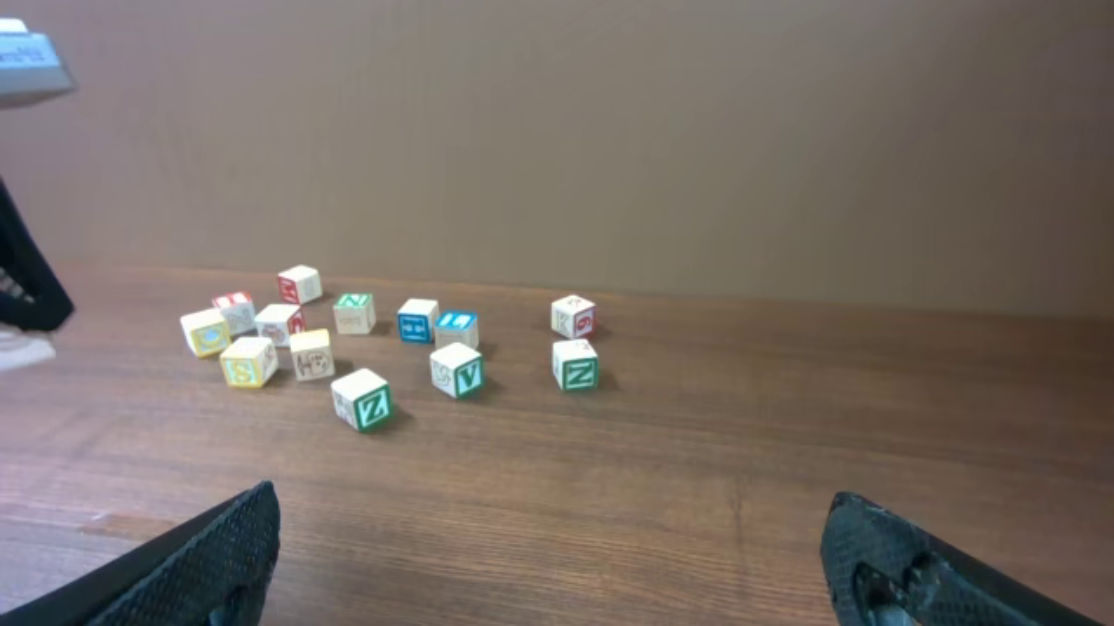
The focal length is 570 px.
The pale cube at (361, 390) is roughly 4.2 centimetres across.
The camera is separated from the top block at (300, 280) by 59.3 centimetres.
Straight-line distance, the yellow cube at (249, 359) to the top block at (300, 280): 16.1 centimetres.
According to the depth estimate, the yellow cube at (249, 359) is 45.0 centimetres from the camera.
